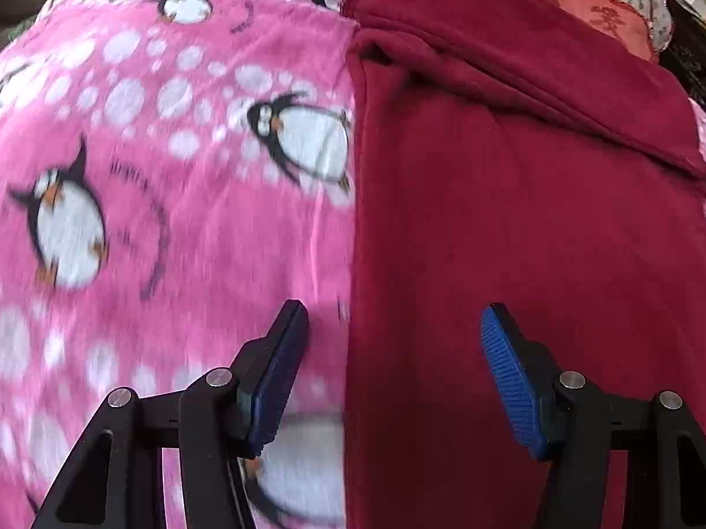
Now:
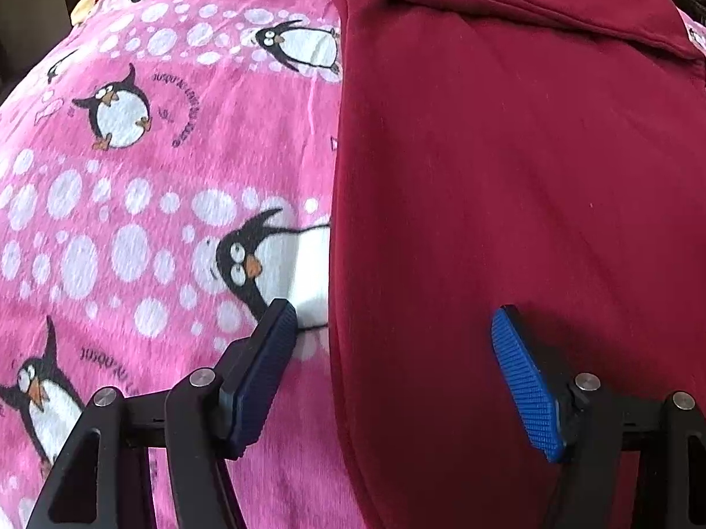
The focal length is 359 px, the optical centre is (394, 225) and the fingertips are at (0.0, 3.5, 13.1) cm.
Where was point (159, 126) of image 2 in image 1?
[119, 260]
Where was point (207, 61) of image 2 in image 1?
[181, 151]
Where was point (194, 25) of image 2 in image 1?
[169, 81]
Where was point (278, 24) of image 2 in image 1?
[278, 96]
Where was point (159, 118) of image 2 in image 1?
[119, 245]
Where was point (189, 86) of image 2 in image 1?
[156, 192]
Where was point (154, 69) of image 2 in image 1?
[111, 152]
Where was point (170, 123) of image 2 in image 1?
[134, 257]
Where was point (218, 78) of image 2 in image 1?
[197, 184]
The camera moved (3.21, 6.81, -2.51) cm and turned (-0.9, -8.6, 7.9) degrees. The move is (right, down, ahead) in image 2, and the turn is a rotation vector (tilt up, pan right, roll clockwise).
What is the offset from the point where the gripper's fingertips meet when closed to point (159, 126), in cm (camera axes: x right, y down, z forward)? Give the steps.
Same point in image 1: (119, 260)
Lens distortion: too large to triangulate
Depth ≈ 13.6 cm
Right of the camera ≈ -10.9 cm
Down from the camera ≈ -4.6 cm
From the fingertips = (right, down, depth) − fingertips = (-10.9, -4.6, 13.6) − (0.0, 3.5, 13.1) = (-10.9, -8.1, 0.5) cm
Between the fingers? no
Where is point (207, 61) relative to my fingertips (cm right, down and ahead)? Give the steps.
Same point in image 1: (181, 151)
Lens distortion: too large to triangulate
Depth ≈ 16.2 cm
Right of the camera ≈ -10.2 cm
Down from the camera ≈ -9.0 cm
From the fingertips = (right, down, depth) − fingertips = (-10.2, -9.0, 16.2) − (0.0, 3.5, 13.1) = (-10.2, -12.5, 3.1) cm
Between the fingers? no
